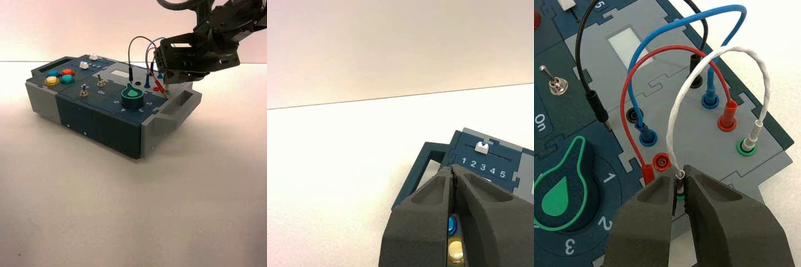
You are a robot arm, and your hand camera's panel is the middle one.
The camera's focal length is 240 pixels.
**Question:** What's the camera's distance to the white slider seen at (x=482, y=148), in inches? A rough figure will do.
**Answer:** In this image, the depth of the white slider seen at (x=482, y=148) is roughly 14 inches.

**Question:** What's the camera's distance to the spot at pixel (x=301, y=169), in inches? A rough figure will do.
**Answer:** In this image, the depth of the spot at pixel (x=301, y=169) is roughly 18 inches.

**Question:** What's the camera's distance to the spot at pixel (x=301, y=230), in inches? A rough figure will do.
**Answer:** In this image, the depth of the spot at pixel (x=301, y=230) is roughly 16 inches.

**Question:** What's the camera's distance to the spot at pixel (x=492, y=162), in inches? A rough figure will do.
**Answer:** In this image, the depth of the spot at pixel (x=492, y=162) is roughly 14 inches.

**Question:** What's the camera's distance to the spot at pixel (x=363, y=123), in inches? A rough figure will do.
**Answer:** In this image, the depth of the spot at pixel (x=363, y=123) is roughly 20 inches.

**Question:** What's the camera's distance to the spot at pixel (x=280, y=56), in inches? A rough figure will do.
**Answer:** In this image, the depth of the spot at pixel (x=280, y=56) is roughly 18 inches.

